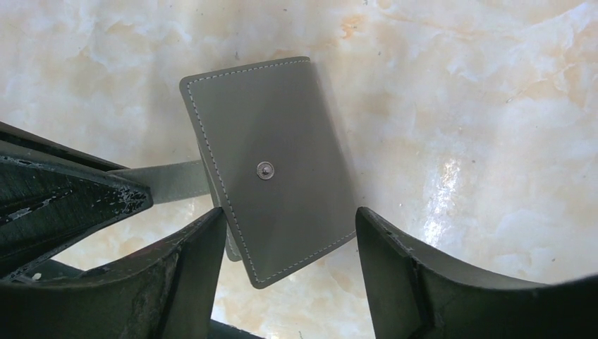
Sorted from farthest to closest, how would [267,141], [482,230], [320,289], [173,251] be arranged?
[320,289]
[482,230]
[267,141]
[173,251]

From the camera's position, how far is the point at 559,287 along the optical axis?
0.039 meters

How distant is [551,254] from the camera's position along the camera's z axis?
169 mm

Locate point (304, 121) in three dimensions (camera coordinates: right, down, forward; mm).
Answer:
(3, -27, 164)

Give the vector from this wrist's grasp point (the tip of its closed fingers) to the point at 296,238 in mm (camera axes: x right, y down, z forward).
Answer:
(3, 13, 4)

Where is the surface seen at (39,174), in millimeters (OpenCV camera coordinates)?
(-104, 1, 121)

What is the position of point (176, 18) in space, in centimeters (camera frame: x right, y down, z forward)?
(-8.0, -10.0, 19.7)

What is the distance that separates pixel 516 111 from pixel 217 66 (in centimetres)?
17.8

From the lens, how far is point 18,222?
122 mm

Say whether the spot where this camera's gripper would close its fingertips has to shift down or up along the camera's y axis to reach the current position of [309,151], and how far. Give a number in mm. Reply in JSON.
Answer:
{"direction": "up", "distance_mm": 31}

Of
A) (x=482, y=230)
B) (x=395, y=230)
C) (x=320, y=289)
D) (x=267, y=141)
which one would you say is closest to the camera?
(x=395, y=230)

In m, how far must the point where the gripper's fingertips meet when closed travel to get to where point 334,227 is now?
0.030

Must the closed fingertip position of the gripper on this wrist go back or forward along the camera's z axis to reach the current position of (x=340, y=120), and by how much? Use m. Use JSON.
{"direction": "forward", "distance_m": 0.035}

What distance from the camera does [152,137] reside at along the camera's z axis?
20.8 cm

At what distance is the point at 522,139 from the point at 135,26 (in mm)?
249

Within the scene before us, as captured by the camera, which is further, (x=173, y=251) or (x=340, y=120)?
(x=340, y=120)

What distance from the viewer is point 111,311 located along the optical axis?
2.17 inches

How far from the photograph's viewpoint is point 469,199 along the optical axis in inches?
6.87

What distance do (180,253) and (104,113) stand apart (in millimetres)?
174

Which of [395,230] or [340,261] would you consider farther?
[340,261]

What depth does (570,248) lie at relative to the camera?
6.58 inches

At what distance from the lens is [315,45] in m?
0.182

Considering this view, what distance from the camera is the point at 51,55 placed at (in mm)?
216

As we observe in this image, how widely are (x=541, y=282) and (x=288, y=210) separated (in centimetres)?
15.1

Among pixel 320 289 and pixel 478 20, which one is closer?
pixel 478 20

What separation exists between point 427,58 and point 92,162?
183 mm

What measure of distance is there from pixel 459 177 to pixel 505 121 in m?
0.039
